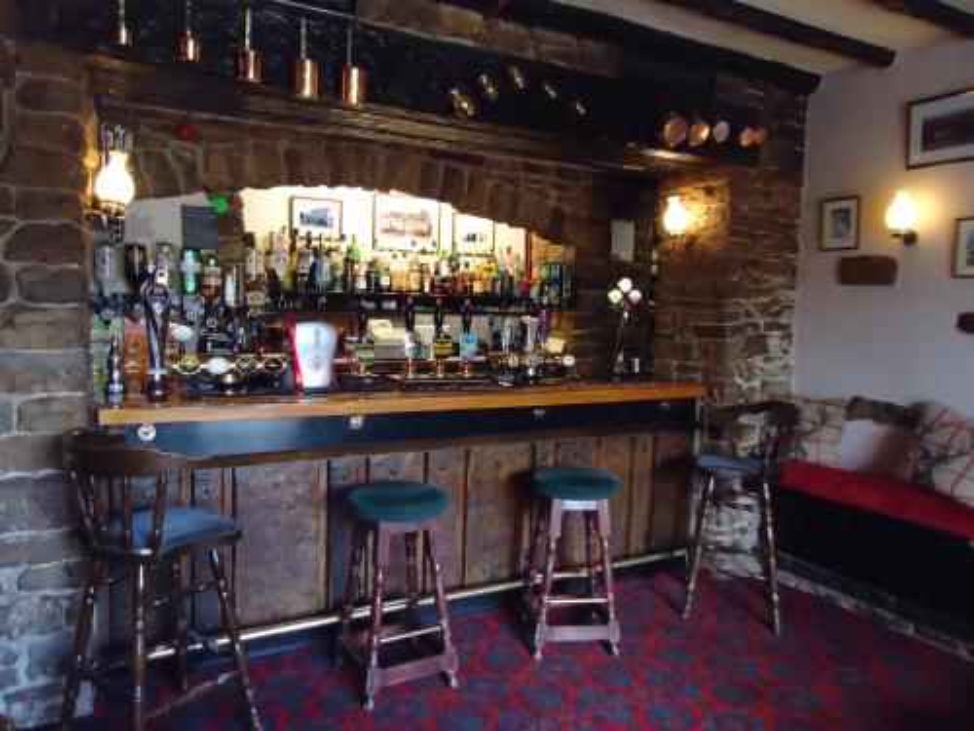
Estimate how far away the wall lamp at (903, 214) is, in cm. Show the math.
Endpoints: (902, 190), (903, 244)
Real size ≈ 30.6 cm
Size in the image = √((903 − 902)² + (244 − 190)²) = 54 px
Focal length ≈ 710 px
Distance from the camera = focal length × real size / size in the image = 710 × 30.6 / 54 = 402.3 cm
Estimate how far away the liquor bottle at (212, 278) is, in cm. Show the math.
Endpoints: (212, 253), (211, 298)
Real size ≈ 28.4 cm
Size in the image = √((212 − 211)² + (298 − 253)²) = 45 px
Distance from the camera = focal length × real size / size in the image = 710 × 28.4 / 45 = 448.1 cm
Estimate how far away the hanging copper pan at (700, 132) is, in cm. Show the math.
Endpoints: (698, 118), (698, 147)
Real size ≈ 16.1 cm
Size in the image = 147 − 118 = 29 px
Distance from the camera = focal length × real size / size in the image = 710 × 16.1 / 29 = 394.2 cm
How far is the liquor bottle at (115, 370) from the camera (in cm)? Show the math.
Endpoints: (115, 337), (115, 404)
Real size ≈ 26.1 cm
Size in the image = 404 − 337 = 67 px
Distance from the camera = focal length × real size / size in the image = 710 × 26.1 / 67 = 276.6 cm
